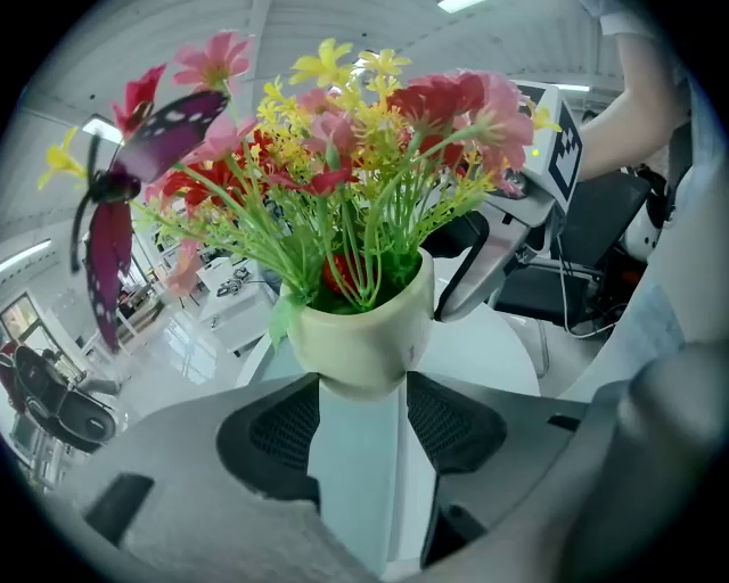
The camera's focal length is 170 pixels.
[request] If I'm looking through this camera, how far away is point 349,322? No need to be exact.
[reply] The z-distance from the camera to point 349,322 is 3 in.
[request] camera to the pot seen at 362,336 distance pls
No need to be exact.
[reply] The pot seen at 362,336 is at a depth of 3 in.
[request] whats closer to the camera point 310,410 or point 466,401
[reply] Of point 310,410 and point 466,401, the lower depth value goes to point 466,401.
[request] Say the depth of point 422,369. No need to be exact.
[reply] Seen from the camera, point 422,369 lies at a depth of 9 in.
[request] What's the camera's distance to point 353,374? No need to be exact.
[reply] The camera is separated from point 353,374 by 4 in.
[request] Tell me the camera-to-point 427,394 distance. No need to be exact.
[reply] Point 427,394 sits 3 in from the camera.
